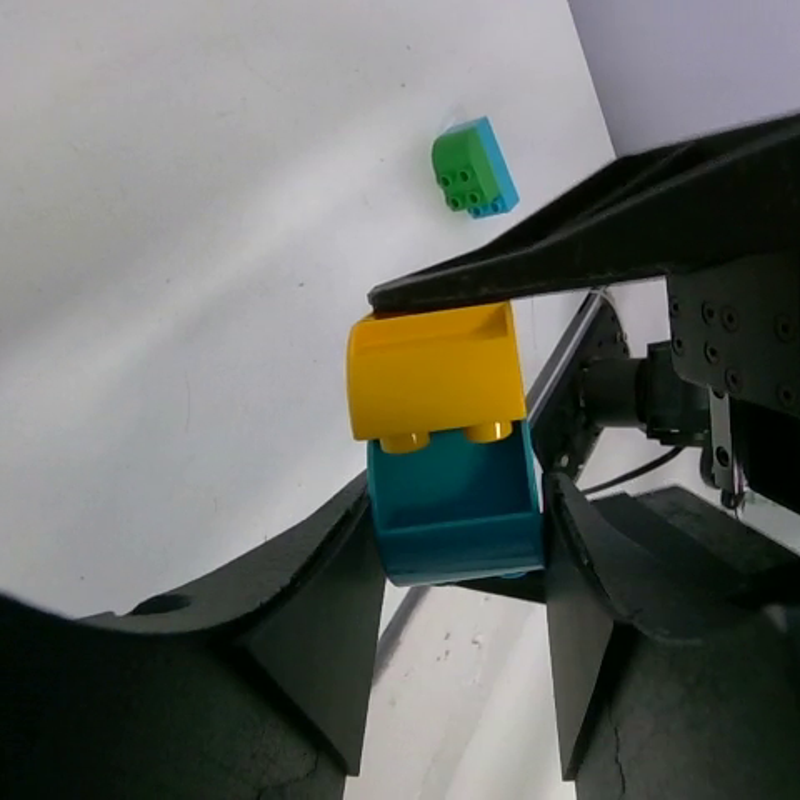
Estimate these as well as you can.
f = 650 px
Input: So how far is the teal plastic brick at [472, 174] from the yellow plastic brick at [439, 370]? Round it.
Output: 13 inches.
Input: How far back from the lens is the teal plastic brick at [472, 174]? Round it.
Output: 17 inches.
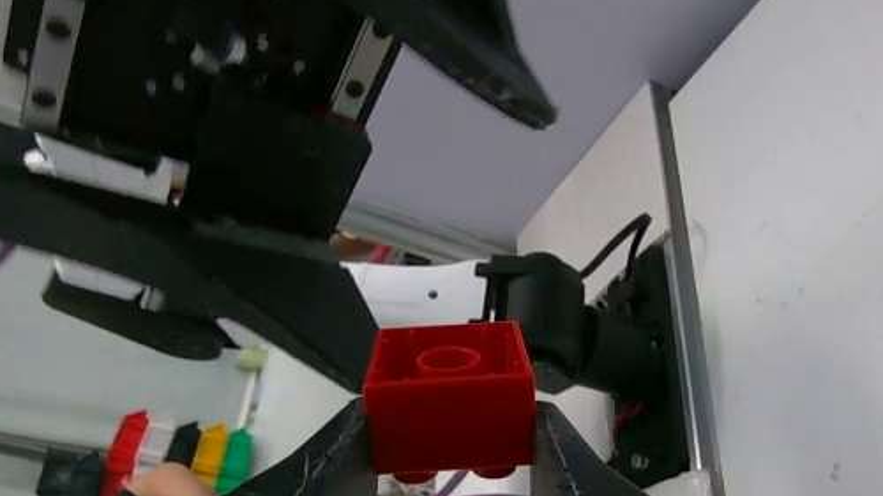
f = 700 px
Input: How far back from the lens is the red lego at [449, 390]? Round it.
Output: 5 inches.
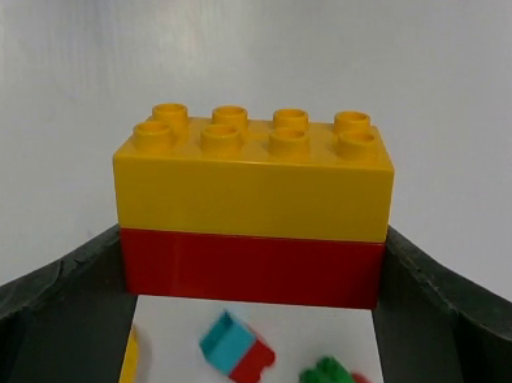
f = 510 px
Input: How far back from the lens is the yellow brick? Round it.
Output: 5 inches.
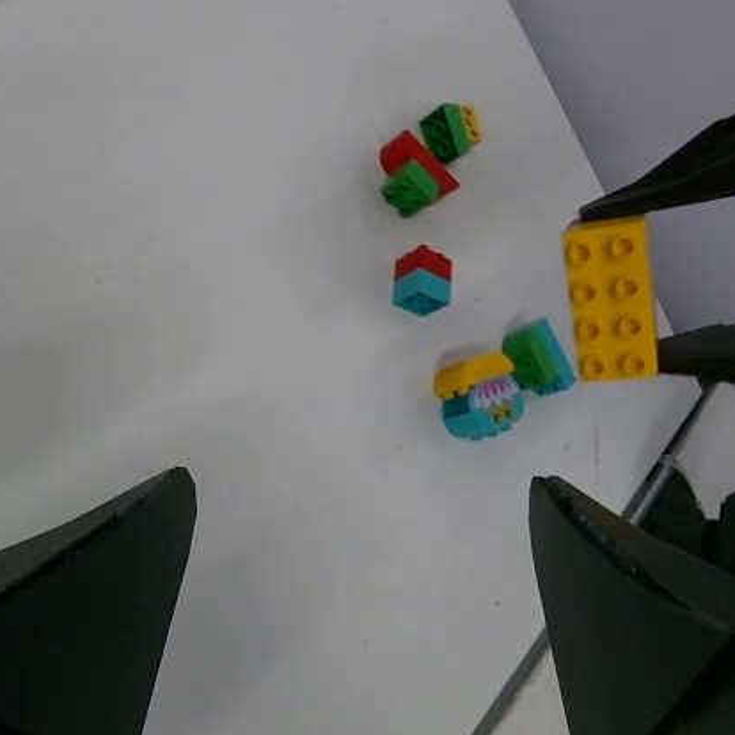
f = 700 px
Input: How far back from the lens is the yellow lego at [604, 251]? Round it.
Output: 11 inches.
